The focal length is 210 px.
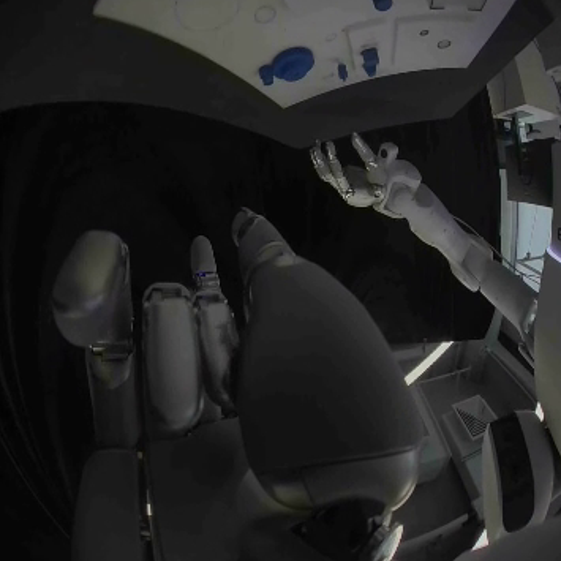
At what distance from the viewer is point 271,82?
26.6 cm

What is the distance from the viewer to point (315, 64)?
0.27 metres

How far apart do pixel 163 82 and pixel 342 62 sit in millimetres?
267

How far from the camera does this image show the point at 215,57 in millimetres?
202

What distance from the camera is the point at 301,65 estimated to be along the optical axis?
0.24 metres

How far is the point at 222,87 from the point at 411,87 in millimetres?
399

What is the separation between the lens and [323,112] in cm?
44.8

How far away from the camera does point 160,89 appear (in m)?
0.22

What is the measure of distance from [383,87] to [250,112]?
28.0 centimetres

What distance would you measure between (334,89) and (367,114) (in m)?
0.18

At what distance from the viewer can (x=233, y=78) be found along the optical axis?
25.8cm

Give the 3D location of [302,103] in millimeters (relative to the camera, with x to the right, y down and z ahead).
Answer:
(53, -294, 388)

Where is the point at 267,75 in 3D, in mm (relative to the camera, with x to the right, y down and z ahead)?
(-11, -238, 255)

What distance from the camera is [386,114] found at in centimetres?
48.7

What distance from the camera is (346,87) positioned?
0.35 m

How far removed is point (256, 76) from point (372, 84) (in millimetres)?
238

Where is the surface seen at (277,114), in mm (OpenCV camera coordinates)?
(0, -287, 410)

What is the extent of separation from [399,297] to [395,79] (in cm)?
113.6
